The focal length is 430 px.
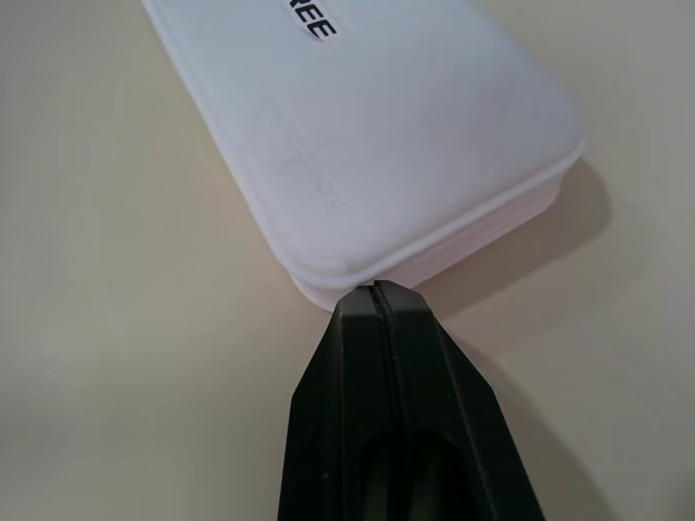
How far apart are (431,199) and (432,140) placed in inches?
0.62

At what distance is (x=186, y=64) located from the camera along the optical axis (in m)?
0.123

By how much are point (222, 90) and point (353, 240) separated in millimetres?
59

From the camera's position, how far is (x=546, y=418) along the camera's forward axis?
10.5cm

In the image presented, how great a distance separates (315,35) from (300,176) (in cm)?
4.7

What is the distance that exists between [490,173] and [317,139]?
0.135 ft

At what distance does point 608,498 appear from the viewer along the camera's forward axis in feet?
0.320

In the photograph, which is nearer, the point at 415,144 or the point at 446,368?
the point at 446,368

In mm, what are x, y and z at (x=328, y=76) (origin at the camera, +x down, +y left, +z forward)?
(-48, 3, 112)

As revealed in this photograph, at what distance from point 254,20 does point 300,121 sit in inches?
1.67

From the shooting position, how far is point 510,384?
109 millimetres

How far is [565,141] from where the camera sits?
0.099 m

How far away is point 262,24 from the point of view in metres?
0.123

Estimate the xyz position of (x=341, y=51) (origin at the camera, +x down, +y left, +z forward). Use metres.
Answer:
(-0.056, 0.000, 0.115)

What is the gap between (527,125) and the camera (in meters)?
0.100

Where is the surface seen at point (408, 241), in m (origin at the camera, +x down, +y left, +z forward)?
(-0.004, -0.014, 0.092)

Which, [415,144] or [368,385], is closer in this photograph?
[368,385]

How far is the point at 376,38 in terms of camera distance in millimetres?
116

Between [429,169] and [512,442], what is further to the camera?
[429,169]

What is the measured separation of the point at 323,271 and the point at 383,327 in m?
0.022

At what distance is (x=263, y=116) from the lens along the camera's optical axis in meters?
0.109
